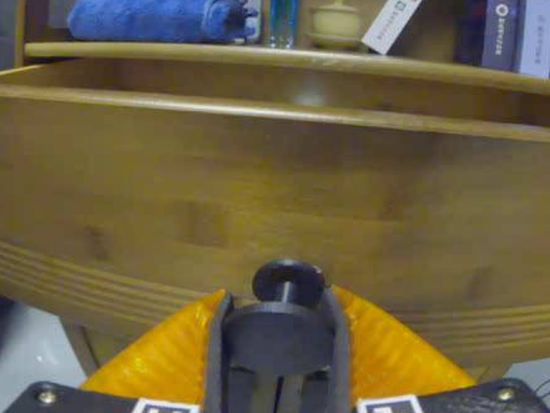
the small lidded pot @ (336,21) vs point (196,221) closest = point (196,221)
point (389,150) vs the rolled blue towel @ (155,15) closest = point (389,150)
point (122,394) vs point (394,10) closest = point (122,394)
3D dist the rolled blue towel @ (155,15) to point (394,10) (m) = 0.262
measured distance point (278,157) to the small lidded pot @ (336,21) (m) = 0.414
